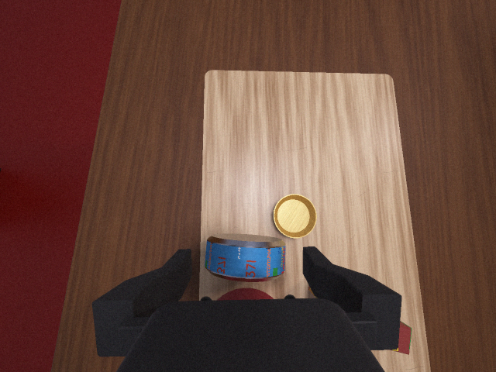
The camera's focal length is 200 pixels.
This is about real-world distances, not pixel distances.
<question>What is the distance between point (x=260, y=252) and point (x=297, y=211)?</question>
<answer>107 millimetres</answer>
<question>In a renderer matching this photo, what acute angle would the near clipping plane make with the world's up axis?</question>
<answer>81 degrees</answer>
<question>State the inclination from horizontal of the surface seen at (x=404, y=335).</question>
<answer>0 degrees</answer>
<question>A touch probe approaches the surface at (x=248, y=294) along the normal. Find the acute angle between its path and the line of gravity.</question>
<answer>90 degrees</answer>
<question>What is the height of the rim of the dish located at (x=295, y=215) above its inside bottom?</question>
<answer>9 millimetres</answer>
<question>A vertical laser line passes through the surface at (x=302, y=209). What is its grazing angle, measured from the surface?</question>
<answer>88 degrees</answer>
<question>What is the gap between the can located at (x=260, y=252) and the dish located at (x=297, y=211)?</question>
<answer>15 millimetres</answer>
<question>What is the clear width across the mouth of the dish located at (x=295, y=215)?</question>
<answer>54 millimetres</answer>
